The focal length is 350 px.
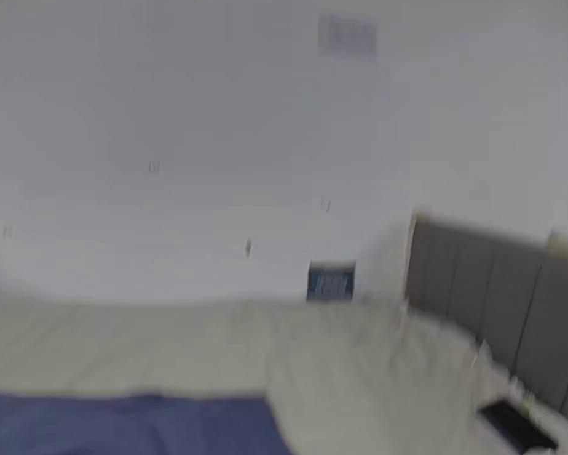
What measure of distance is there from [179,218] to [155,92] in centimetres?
46.8

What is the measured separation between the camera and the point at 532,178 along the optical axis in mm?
1347

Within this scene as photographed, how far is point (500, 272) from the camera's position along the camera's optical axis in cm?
69.4

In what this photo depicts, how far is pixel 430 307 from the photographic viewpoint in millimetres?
998

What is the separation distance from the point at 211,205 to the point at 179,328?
0.467 metres

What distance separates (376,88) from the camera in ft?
4.060

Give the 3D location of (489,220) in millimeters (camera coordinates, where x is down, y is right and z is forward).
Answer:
(-62, 871, 1339)

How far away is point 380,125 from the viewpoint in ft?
4.106

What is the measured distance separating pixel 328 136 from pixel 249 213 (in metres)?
0.396

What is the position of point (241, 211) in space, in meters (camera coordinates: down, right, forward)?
(-0.058, -0.147, 1.228)

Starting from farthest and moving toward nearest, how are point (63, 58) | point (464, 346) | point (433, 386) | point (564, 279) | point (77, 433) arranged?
1. point (63, 58)
2. point (464, 346)
3. point (433, 386)
4. point (564, 279)
5. point (77, 433)

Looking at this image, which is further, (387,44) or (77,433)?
(387,44)

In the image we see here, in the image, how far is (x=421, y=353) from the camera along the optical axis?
751 mm

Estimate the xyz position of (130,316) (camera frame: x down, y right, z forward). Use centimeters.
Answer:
(25.9, -47.9, 98.8)

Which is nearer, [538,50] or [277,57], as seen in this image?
[277,57]

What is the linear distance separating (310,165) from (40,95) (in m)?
1.081

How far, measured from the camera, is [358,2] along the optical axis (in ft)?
3.913

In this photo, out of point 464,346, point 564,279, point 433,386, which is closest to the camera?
point 564,279

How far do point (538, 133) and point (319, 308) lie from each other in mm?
1312

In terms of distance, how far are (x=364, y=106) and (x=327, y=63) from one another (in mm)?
209

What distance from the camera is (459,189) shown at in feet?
4.294

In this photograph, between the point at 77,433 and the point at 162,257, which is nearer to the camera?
the point at 77,433

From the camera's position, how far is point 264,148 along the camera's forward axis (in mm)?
1218
